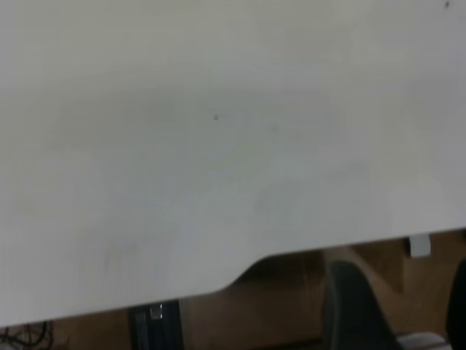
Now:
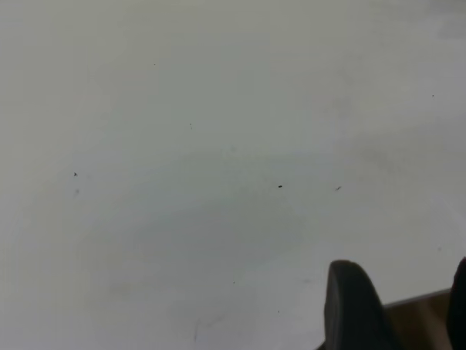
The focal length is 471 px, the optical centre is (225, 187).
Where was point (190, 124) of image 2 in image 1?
[122, 23]
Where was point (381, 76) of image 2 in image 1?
[340, 6]
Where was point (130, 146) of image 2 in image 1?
[47, 37]
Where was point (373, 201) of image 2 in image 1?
[305, 146]
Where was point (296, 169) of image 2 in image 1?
[234, 99]
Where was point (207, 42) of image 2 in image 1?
out of view
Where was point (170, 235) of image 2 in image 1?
[86, 152]
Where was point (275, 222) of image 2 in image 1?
[204, 154]
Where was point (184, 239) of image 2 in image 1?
[102, 160]
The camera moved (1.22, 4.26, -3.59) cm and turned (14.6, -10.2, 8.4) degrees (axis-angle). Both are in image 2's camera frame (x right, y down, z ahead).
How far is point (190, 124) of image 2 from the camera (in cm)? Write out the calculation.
Same point in image 1: (122, 23)
Lens distortion: small
Corrected for the turn = (122, 23) rotated by (-14.6, 10.2, -8.4) degrees = (198, 161)
Disparity in y = 161 - 124 = 37 px
Pixels from centre = 161 - 187 = -26 px
Depth = (focal length · move down - pixels from centre · move ahead) / disparity = (471 · 4.26 - (-26) · (-3.59)) / 37 = (2006.46 - 93.34) / 37 = 1913.12 / 37 = 51.7 cm
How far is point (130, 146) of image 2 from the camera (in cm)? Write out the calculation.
Same point in image 1: (47, 37)
Lens distortion: small
Corrected for the turn = (47, 37) rotated by (-14.6, 10.2, -8.4) degrees = (133, 185)
Disparity in y = 185 - 146 = 39 px
Pixels from centre = 185 - 187 = -2 px
Depth = (focal length · move down - pixels from centre · move ahead) / disparity = (471 · 4.26 - (-2) · (-3.59)) / 39 = (2006.46 - 7.18) / 39 = 1999.28 / 39 = 51.3 cm
